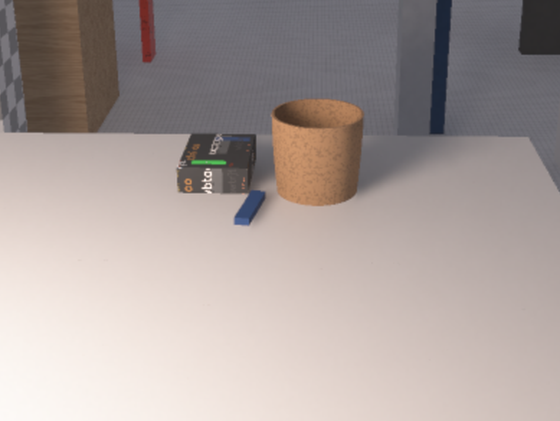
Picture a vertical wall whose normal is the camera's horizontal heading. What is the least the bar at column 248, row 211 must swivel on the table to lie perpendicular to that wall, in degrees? 13°
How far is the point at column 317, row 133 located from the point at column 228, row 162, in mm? 121 mm
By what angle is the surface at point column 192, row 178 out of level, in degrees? 90°
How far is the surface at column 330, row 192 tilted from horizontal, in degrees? 85°
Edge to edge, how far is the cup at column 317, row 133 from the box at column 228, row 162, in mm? 28 mm
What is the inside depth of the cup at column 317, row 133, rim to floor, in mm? 81 mm
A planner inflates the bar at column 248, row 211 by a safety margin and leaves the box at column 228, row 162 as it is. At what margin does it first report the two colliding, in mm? 7 mm
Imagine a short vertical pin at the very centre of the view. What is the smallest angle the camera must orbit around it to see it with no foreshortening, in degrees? 25°
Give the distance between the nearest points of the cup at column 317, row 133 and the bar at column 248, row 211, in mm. 15 mm
